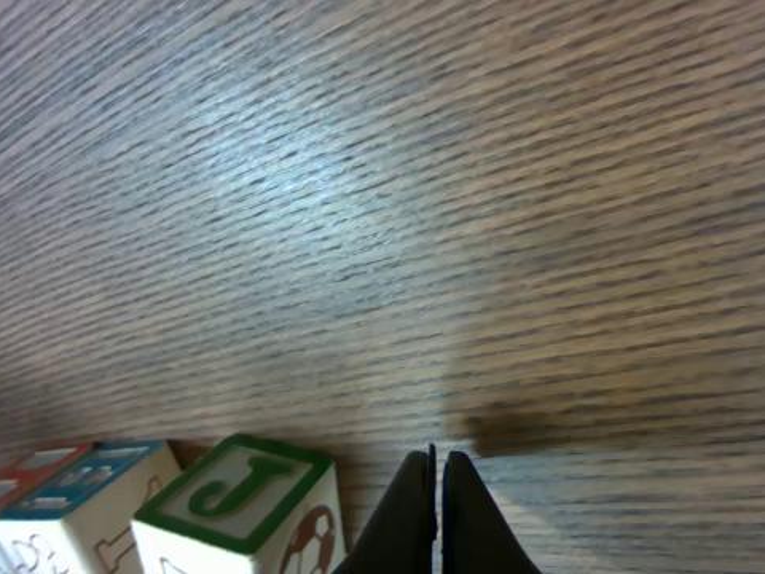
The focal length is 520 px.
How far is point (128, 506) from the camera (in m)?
0.122
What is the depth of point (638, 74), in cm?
7.3
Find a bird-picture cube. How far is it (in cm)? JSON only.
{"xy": [243, 518], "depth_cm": 9.9}
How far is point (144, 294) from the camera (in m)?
0.120
